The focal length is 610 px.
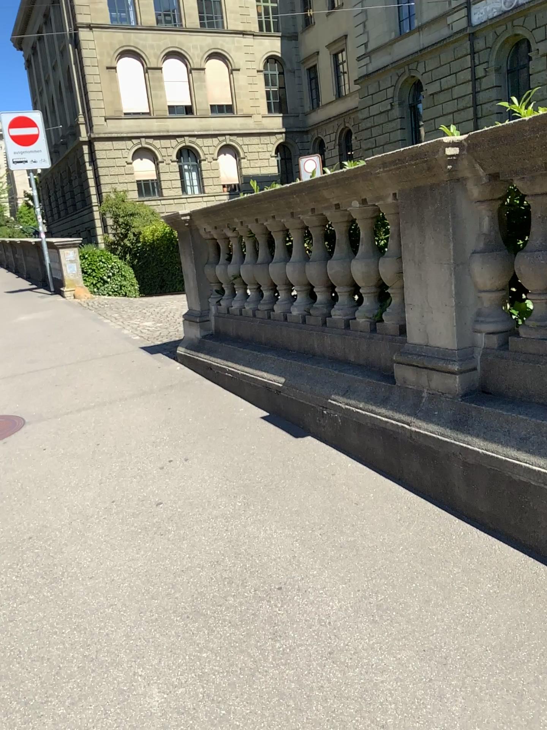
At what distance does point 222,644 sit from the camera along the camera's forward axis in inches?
78.3

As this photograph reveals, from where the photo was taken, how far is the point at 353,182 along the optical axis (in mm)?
3023

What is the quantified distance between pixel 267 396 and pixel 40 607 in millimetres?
2129

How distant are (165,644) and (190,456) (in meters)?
1.53

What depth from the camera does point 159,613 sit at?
2180 millimetres

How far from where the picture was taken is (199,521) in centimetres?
276

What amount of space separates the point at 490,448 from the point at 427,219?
1.01 m

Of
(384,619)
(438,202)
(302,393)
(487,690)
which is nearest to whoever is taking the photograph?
(487,690)

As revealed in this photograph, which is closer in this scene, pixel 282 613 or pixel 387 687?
pixel 387 687

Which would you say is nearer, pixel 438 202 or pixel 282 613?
pixel 282 613

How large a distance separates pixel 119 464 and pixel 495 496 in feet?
6.68

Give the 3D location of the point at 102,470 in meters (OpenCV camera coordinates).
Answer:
(-0.95, 0.60, 3.38)

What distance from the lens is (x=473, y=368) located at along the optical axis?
2.60 meters

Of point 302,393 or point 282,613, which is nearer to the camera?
point 282,613

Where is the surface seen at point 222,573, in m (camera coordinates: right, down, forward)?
(-0.20, 0.81, 2.37)

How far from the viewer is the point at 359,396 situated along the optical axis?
3.17 meters

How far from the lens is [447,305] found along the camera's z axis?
2660 millimetres

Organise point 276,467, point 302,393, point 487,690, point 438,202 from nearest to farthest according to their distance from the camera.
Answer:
point 487,690
point 438,202
point 276,467
point 302,393

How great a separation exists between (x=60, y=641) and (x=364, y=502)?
138 centimetres

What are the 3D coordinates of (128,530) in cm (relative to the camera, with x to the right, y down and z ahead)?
(-66, 75, 275)

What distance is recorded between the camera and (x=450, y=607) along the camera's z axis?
2.04 m

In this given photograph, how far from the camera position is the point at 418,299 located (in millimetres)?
2783

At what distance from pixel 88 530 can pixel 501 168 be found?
2.32 m
